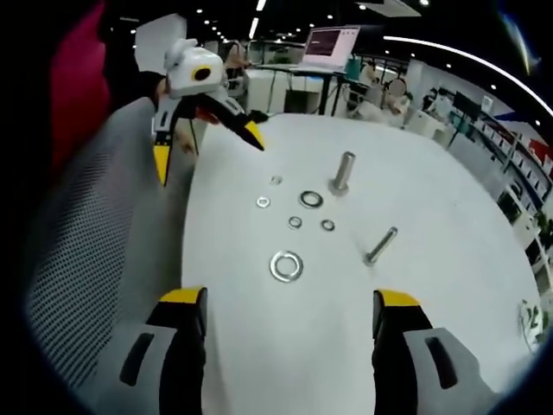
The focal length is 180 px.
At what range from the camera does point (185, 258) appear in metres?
0.18

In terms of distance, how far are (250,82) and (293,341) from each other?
224.5 centimetres

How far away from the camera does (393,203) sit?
0.29 metres

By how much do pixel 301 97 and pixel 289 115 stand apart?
1.76 metres

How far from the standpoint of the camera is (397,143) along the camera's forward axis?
0.52m

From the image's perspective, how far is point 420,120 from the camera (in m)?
2.26

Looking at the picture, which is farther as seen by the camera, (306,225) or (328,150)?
(328,150)

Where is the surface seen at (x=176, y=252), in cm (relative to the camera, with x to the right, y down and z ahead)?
(-13.7, 5.3, 20.5)

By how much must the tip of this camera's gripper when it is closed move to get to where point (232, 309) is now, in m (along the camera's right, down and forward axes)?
(-0.052, 0.032, 0.029)

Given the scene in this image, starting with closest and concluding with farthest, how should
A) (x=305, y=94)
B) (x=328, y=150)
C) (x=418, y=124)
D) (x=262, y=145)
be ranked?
1. (x=262, y=145)
2. (x=328, y=150)
3. (x=305, y=94)
4. (x=418, y=124)

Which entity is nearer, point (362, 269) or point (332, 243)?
point (362, 269)

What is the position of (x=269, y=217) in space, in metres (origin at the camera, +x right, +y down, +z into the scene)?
(-0.017, 0.007, 0.238)

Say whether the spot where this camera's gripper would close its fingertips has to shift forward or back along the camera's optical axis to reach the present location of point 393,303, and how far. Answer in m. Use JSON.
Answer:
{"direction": "back", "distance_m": 0.054}

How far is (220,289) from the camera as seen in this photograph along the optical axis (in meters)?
0.17

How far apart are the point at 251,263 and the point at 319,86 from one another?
2.12 meters

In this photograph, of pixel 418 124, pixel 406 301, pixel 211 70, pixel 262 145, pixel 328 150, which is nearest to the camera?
pixel 406 301

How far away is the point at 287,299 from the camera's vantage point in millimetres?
167

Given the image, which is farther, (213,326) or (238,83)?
(238,83)

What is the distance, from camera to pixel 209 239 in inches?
8.11

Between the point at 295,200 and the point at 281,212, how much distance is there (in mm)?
32

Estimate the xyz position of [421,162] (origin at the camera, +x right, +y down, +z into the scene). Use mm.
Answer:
(454, -162, 458)

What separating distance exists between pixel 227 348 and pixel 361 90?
3330 millimetres

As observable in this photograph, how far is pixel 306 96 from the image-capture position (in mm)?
1911

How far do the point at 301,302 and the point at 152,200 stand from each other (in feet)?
0.71

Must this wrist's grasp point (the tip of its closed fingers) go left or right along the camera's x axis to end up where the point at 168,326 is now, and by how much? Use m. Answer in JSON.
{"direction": "left", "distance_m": 0.051}

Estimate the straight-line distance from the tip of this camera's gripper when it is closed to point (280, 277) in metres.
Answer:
0.06

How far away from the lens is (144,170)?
0.603ft
